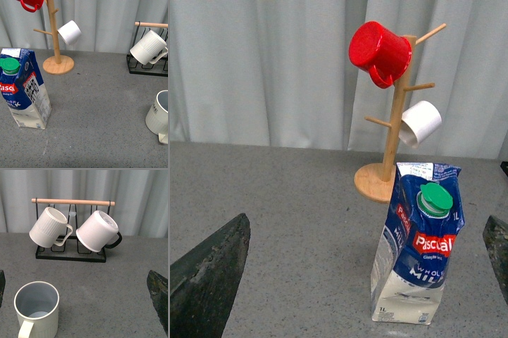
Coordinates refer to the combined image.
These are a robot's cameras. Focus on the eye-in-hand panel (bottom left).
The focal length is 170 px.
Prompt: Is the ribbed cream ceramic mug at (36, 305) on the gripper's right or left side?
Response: Horizontally, the ribbed cream ceramic mug at (36, 305) is offset from the gripper to the left.

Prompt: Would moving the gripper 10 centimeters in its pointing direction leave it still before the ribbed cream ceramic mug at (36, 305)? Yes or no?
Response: yes

